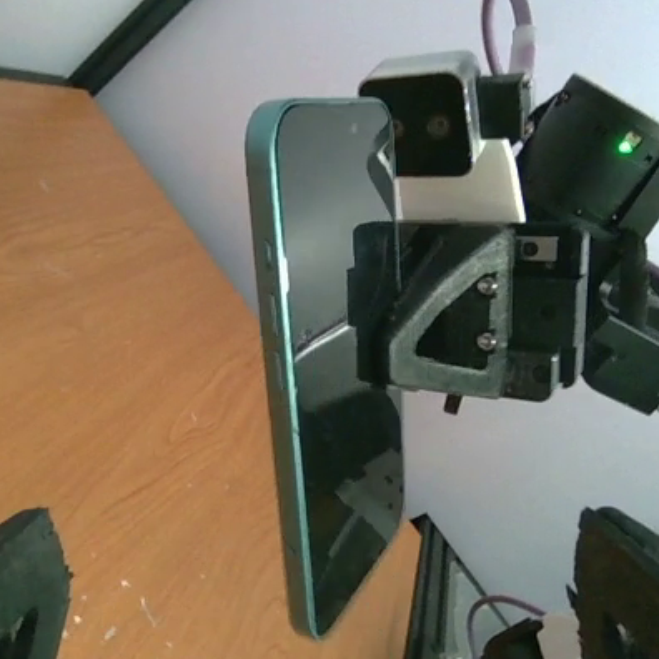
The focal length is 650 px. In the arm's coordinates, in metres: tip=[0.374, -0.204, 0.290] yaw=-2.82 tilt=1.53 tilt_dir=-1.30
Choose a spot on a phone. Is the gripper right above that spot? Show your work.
Phone: pixel (318, 152)
Where the gripper would land: left of the picture
Offset right in the picture: about -0.024 m (as if seen from straight overhead; perspective puts the point's pixel right of the landing spot)
Offset up in the picture: about 0.091 m
Picture right, in the arm's axes = (cos(yaw), sin(yaw)) = (cos(-2.82), sin(-2.82)) = (-0.949, -0.316)
Picture up, in the arm's axes = (-sin(yaw), cos(yaw)) = (0.316, -0.949)
Move = offset right * picture right + offset up * picture up = -0.024 * (-0.949, -0.316) + 0.091 * (0.316, -0.949) = (0.052, -0.079) m
Goal = tip + move = (0.374, -0.204) + (0.052, -0.079) = (0.426, -0.283) m
Distance to move = sqrt(0.052^2 + (-0.079)^2) = 0.095 m
Lined up (within 0.02 m)? 0.095 >= 0.02, so no
